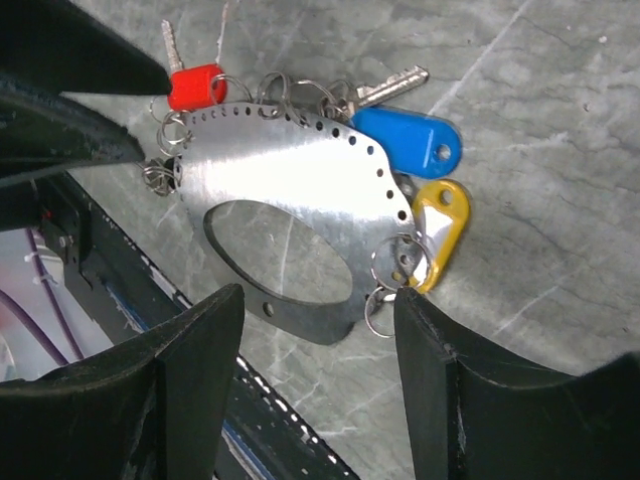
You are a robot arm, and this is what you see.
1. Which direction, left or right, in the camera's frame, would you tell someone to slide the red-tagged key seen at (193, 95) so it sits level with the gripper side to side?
Right.
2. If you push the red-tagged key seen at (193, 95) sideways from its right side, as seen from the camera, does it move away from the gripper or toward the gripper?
Away from the gripper.
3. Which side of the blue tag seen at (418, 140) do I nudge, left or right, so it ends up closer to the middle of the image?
Right.
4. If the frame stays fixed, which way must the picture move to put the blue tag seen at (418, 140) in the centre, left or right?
Left.
